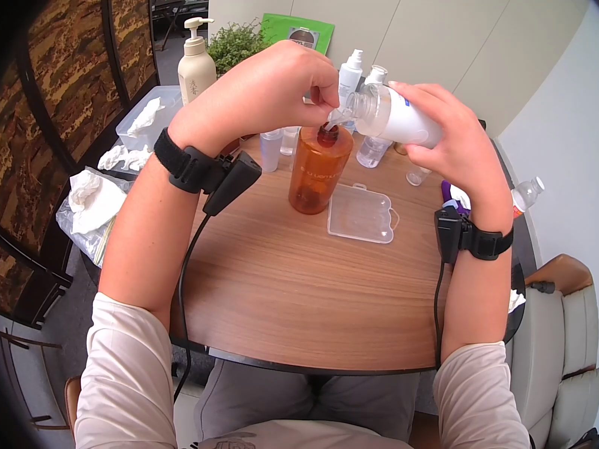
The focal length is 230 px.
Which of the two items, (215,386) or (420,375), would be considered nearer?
(215,386)

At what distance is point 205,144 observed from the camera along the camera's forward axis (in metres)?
0.167

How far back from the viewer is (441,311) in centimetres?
28.5

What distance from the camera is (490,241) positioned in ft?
0.613

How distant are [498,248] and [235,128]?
29.2cm

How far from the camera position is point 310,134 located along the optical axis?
264mm

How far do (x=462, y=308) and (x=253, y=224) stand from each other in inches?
13.11

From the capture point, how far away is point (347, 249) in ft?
1.166

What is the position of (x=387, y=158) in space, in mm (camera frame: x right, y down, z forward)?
(194, -148, 476)

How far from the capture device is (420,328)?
30.9cm

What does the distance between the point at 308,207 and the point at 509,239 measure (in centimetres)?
29.7

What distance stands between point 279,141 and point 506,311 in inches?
16.89

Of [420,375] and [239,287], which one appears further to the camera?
[420,375]

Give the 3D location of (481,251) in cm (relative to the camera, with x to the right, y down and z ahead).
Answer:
(20.3, 3.1, 19.9)

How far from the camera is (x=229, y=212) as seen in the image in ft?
1.191

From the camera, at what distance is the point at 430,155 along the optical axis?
0.216m

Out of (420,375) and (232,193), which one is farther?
(420,375)

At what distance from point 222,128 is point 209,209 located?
95 mm

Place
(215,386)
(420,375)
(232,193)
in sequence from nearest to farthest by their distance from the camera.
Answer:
(232,193) < (215,386) < (420,375)

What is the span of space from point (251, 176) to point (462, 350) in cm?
35.2

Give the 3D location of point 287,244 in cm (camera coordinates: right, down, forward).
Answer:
(-1.7, 3.0, 34.6)

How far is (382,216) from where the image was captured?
0.380 meters

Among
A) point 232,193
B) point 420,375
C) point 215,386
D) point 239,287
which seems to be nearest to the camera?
point 232,193
